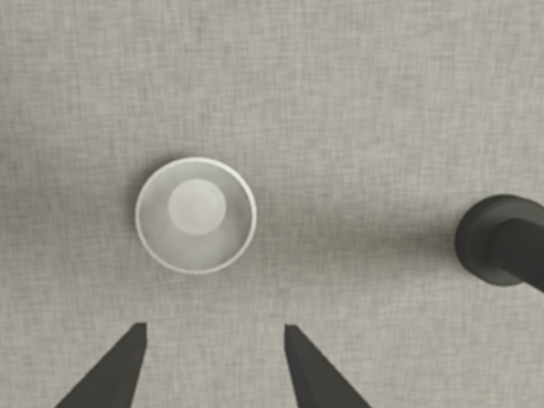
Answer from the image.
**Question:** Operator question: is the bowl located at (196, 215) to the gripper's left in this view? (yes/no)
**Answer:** yes

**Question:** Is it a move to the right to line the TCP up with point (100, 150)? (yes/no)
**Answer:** no

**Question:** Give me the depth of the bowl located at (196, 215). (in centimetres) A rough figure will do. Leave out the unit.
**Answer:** 37

